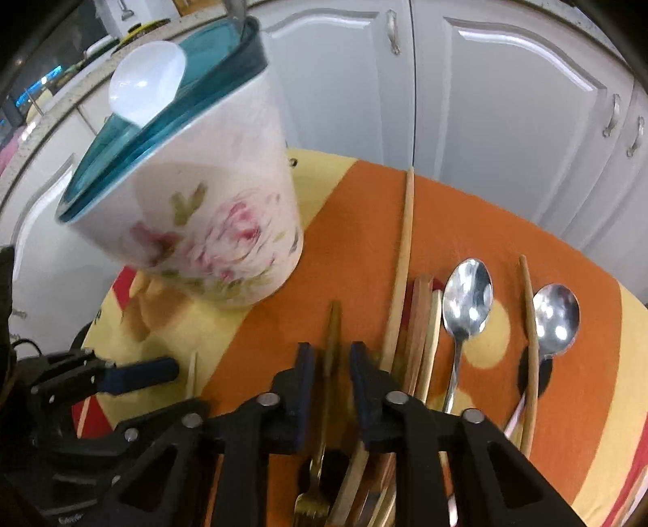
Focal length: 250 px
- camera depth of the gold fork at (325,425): 0.11 metres.
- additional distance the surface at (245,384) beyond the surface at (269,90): 0.06 metres.
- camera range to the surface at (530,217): 0.45 metres.
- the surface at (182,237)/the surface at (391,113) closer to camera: The surface at (182,237).
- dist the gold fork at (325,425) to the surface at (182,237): 0.11 metres.
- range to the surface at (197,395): 0.13 metres.
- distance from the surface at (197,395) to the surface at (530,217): 0.71 metres.
